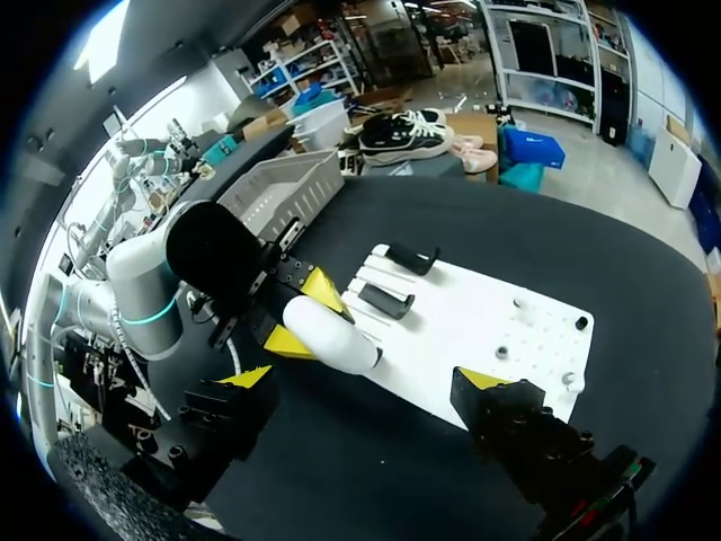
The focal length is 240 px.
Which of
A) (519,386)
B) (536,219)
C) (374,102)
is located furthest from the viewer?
(374,102)

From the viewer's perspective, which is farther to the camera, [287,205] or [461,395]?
[287,205]

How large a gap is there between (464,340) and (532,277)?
0.380 feet

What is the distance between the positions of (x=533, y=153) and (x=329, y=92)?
2.204 m

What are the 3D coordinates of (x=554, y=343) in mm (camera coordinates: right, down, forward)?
(190, 60, 177)

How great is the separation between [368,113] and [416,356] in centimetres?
264.2

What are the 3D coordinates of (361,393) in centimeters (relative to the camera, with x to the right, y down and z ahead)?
(-0.5, 11.9, 23.5)

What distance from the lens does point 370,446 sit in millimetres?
200

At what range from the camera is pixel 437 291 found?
0.852 feet

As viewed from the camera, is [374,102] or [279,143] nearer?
[279,143]

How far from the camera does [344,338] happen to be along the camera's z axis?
0.360 feet

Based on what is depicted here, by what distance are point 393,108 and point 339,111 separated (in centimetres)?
89.0

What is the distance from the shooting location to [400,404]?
21.6 cm

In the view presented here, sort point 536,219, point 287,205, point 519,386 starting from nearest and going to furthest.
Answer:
point 519,386, point 536,219, point 287,205

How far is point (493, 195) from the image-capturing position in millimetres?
315

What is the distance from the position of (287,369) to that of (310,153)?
0.436m

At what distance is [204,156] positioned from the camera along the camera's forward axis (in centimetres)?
148.8

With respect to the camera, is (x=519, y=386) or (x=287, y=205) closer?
(x=519, y=386)

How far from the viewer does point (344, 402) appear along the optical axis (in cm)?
23.6

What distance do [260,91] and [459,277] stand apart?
5.063m

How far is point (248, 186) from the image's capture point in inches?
23.10

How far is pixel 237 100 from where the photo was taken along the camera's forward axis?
3201 mm

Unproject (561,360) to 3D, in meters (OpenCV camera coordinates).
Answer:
(0.193, 0.076, 0.166)
